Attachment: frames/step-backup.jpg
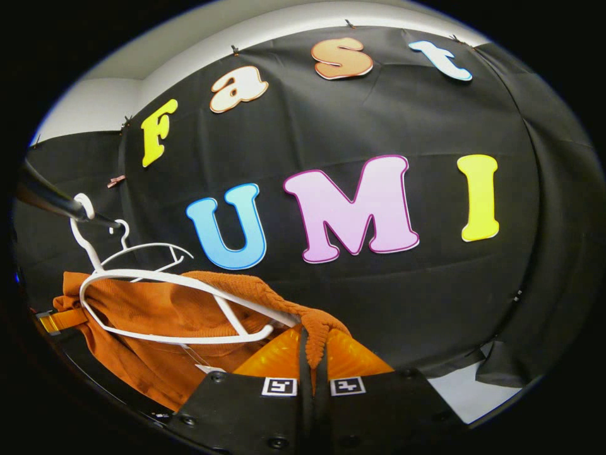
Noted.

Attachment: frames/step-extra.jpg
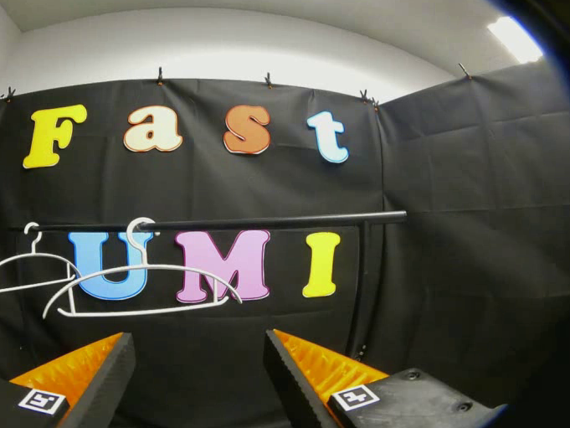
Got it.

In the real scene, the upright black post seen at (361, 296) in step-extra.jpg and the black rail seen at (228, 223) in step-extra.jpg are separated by 0.227 m, point to point.
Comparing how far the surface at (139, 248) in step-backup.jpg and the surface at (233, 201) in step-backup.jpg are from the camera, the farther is the surface at (139, 248) in step-backup.jpg.
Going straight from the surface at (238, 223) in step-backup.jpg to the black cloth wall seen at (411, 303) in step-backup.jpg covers 0.661 m.
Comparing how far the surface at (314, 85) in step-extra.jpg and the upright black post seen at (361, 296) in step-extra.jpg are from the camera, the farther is the surface at (314, 85) in step-extra.jpg.
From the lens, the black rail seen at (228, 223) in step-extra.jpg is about 0.382 m away.
